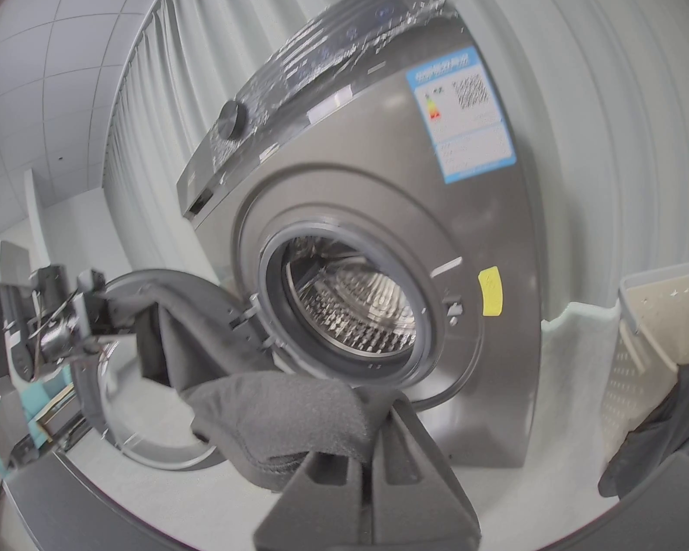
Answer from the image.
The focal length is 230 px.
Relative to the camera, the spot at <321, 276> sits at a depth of 28.7 inches.
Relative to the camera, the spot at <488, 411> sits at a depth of 11.0 inches.
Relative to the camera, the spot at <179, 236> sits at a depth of 59.5 inches.
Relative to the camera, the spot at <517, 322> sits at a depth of 8.2 inches.
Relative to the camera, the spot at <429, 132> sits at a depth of 6.9 inches.
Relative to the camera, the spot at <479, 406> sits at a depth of 11.2 inches.
